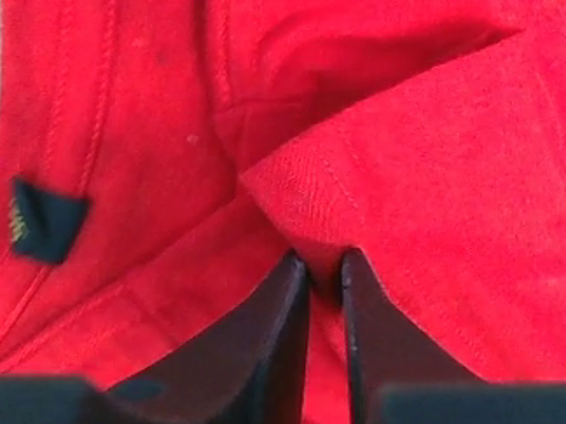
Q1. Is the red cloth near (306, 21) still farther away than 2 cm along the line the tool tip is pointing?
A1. yes

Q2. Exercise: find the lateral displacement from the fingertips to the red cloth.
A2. 0.4 cm left

